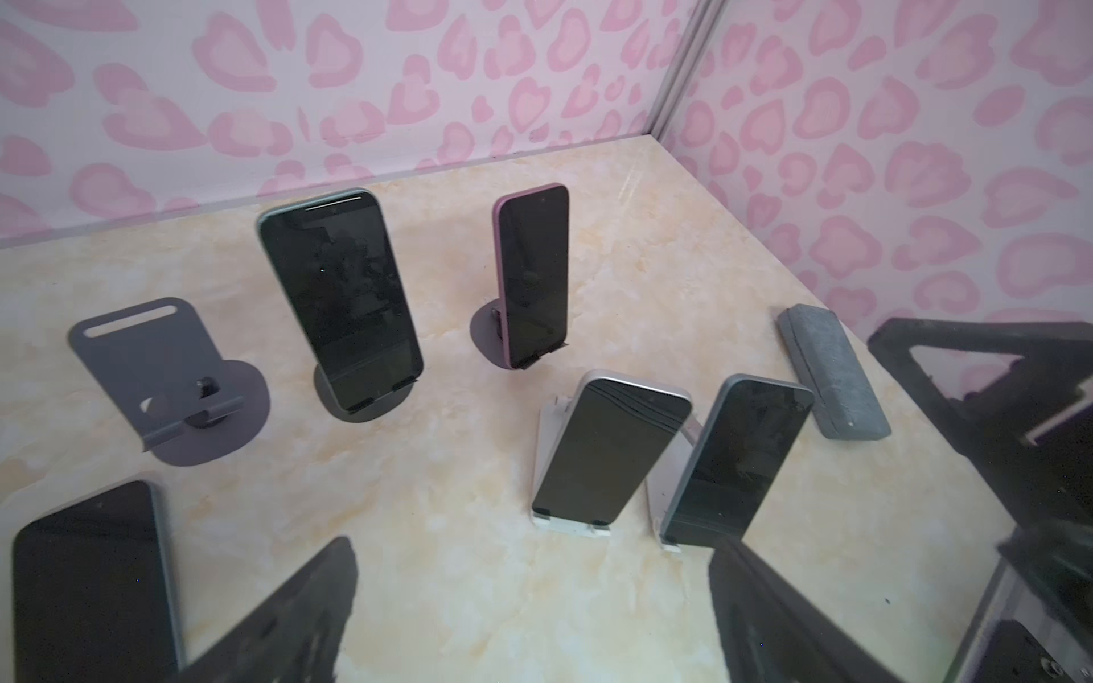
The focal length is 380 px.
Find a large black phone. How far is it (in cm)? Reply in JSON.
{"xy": [343, 302], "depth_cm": 25.9}
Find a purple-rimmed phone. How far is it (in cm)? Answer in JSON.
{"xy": [533, 272], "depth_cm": 31.9}
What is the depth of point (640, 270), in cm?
51.2
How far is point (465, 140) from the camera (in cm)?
55.9
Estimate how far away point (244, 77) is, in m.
0.377
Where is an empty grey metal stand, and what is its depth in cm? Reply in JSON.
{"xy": [148, 354], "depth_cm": 24.0}
